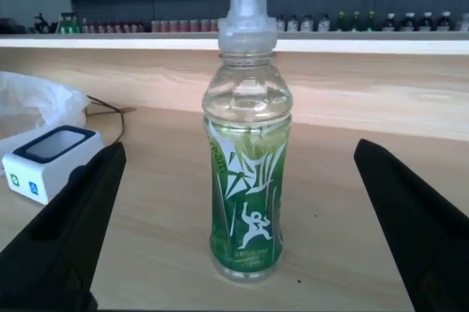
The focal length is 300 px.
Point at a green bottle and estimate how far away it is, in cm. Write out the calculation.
Pixel: (244, 208)
Opposite edges: (208, 139), (288, 139)
Apparent size = 288 - 208 = 80 px
Real size ~ 5.9 cm
Distance = focal length * real size / apparent size = 300 * 5.9 / 80 = 22.1 cm
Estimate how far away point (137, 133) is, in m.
0.618
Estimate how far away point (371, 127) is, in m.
0.555
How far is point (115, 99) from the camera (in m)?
0.800
